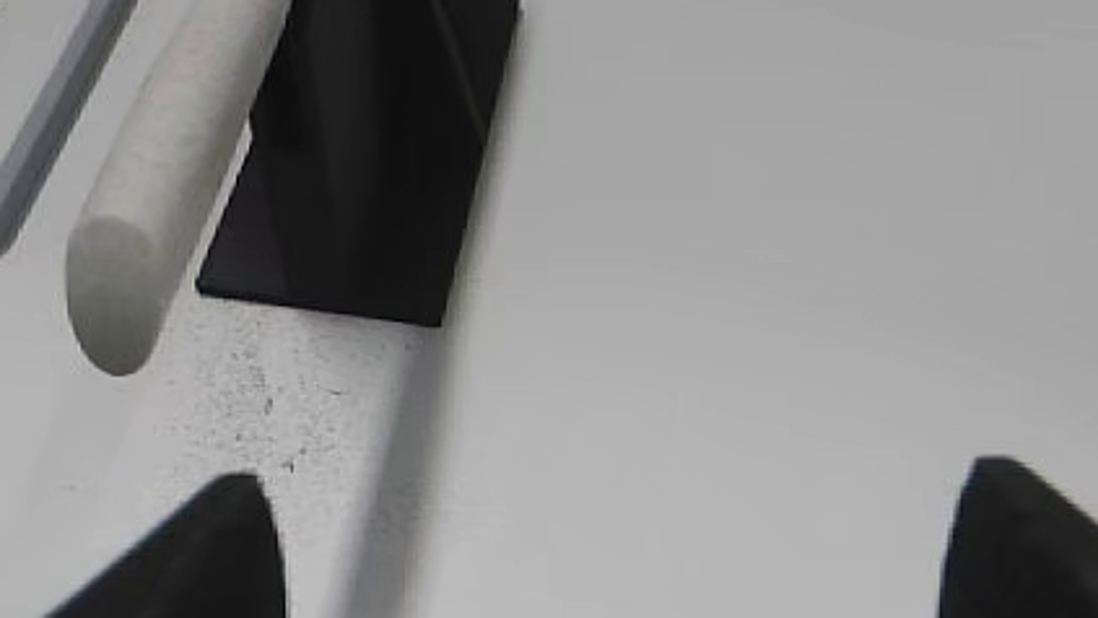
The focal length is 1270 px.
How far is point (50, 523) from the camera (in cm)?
35.7
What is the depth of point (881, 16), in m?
0.513
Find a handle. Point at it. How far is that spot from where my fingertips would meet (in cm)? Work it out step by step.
Where the fingertips would meet: at (623, 572), depth ≈ 12.1 cm
Handle: at (188, 120), depth ≈ 25.6 cm
Forward = object depth − fingertip depth = 25.6 − 12.1 = 13.5 cm
Right of the fingertips ≈ -8.8 cm
Down from the fingertips ≈ -6.2 cm
Distance = √(forward² + right² + down²) = √(13.5² + (-8.8)² + (-6.2)²) = 17.3 cm
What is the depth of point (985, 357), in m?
0.420
